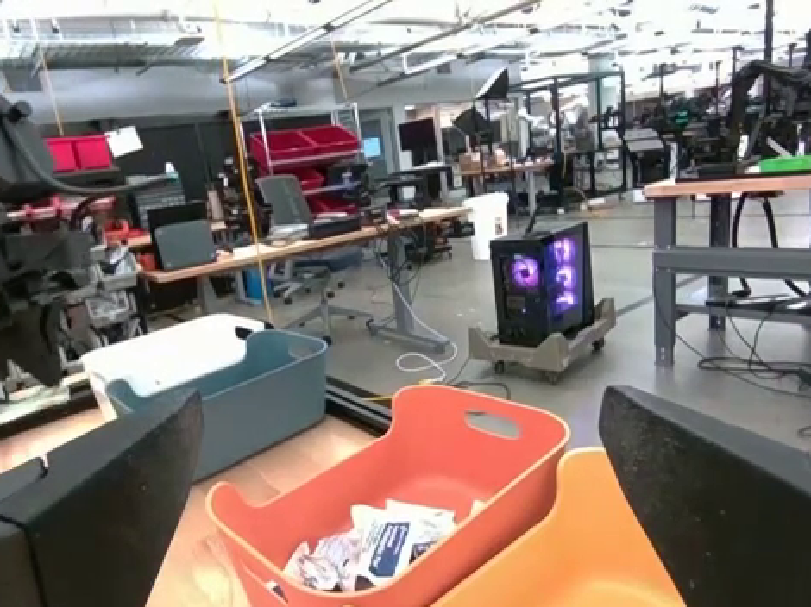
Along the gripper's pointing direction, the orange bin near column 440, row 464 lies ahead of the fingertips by 27 cm.
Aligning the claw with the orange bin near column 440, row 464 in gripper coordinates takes 6 cm right and 21 cm down.
